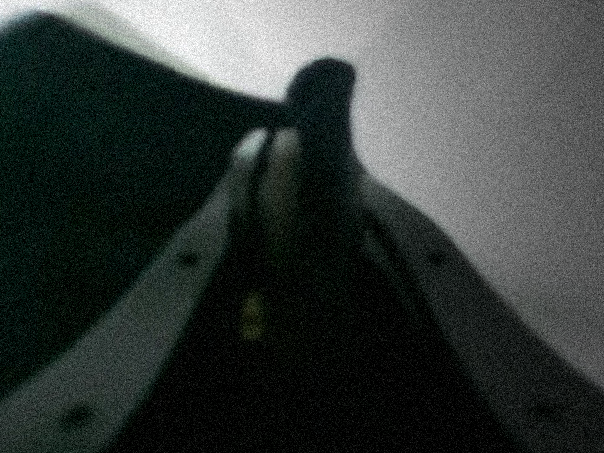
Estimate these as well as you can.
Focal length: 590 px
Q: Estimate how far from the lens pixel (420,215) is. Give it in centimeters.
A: about 10.1 cm
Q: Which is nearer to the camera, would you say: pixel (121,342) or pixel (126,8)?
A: pixel (121,342)
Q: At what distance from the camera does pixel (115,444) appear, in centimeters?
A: about 5.8 cm
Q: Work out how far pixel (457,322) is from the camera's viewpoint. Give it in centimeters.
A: about 7.5 cm
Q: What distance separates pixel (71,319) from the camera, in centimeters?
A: about 15.8 cm
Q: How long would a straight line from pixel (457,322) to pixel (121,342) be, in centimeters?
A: about 4.2 cm
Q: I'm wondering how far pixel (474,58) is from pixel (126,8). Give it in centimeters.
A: about 9.5 cm
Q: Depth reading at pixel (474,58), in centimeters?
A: about 14.3 cm
